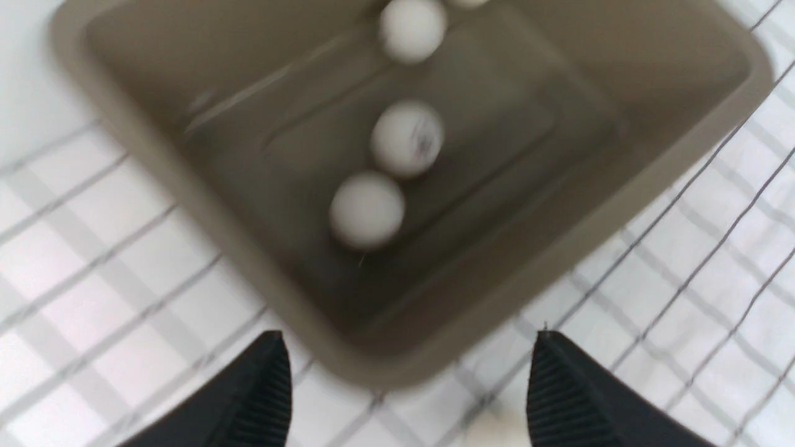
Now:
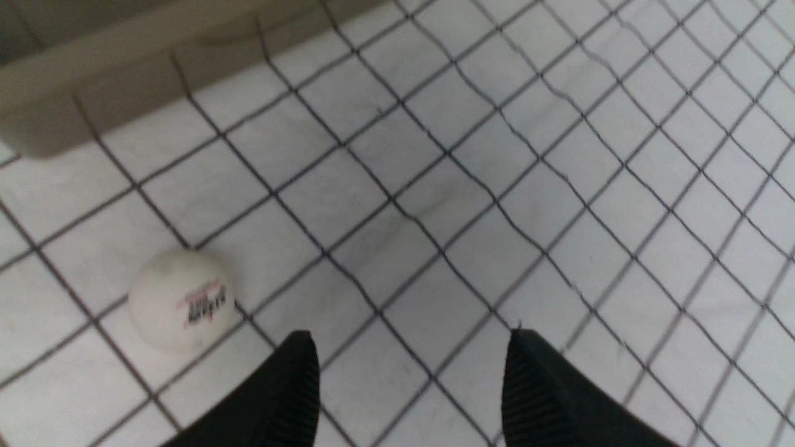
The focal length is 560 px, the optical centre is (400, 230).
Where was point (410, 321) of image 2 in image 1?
out of view
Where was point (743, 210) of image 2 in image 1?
out of view
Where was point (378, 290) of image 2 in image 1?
out of view
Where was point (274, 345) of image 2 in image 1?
on the gripper
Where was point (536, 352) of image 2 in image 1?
on the gripper
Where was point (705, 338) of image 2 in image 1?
out of view
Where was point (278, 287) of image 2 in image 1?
out of view
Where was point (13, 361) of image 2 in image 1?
out of view
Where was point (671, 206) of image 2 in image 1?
out of view
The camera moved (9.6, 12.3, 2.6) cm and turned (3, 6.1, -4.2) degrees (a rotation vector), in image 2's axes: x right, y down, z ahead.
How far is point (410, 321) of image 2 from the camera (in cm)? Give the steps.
Match in image 1: out of view, so can't triangulate
Depth by eye: about 27.6 cm
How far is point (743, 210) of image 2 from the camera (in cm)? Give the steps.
Match in image 1: out of view, so can't triangulate
Depth by eye: about 38.2 cm
